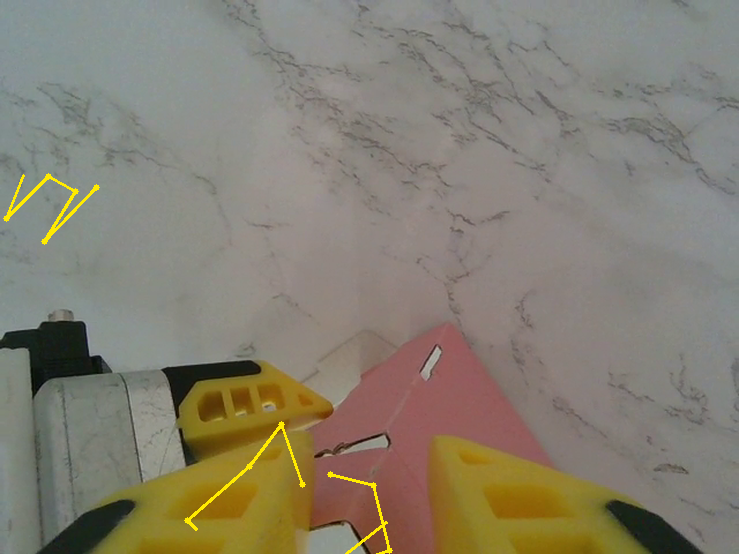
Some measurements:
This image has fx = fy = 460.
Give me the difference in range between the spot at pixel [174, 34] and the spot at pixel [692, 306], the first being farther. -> about 4.1 centimetres
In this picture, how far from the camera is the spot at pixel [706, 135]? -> about 21.0 centimetres
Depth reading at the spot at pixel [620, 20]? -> about 21.4 centimetres
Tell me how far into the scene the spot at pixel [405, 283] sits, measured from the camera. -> about 23.9 centimetres
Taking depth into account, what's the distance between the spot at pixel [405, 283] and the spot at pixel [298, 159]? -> about 8.9 centimetres
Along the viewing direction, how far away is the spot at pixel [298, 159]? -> about 24.6 centimetres
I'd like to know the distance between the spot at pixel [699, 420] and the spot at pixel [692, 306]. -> about 5.5 centimetres
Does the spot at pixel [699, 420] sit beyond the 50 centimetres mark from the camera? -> no
